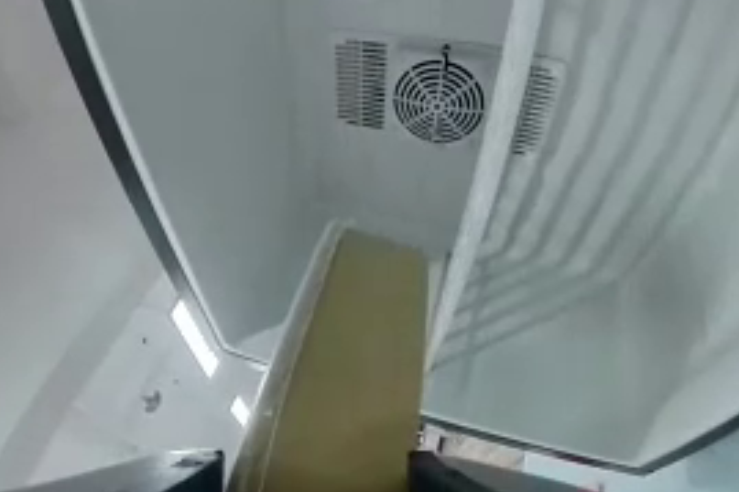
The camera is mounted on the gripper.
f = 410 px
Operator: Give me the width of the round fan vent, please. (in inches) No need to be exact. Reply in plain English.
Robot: Maybe 3 inches.
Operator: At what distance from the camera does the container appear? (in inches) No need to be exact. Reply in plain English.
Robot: I'd estimate 4 inches.
